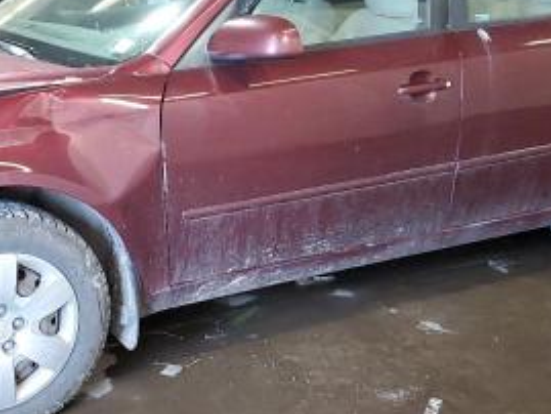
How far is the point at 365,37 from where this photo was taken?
3.16 metres

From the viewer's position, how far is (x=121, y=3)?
3.12 meters

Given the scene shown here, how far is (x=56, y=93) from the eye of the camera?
2.61m

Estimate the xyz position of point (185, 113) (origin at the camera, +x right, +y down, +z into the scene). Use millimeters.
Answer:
(-259, -267, 2758)

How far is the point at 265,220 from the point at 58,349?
2.43 feet

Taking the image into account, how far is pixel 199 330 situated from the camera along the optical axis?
133 inches

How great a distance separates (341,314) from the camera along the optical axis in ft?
11.6

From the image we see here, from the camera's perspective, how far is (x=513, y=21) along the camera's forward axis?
135 inches

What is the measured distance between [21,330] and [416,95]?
4.79 ft

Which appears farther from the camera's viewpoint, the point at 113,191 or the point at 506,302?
the point at 506,302

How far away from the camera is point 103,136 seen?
265cm

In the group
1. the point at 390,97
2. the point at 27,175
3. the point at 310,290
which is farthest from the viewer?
the point at 310,290

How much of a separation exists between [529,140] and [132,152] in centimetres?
153

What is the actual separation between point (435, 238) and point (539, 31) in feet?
2.69

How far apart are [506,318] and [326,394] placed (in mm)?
882

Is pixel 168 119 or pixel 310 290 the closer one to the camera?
pixel 168 119

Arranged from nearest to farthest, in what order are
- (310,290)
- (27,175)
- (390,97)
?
(27,175), (390,97), (310,290)

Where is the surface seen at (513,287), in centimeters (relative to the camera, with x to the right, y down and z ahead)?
(91, 31, 380)

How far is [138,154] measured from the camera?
271 centimetres

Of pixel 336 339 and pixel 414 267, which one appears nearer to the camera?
pixel 336 339

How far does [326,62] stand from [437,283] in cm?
120

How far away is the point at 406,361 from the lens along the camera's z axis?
320cm

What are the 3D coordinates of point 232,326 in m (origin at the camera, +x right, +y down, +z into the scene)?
(-0.15, 0.42, 3.43)
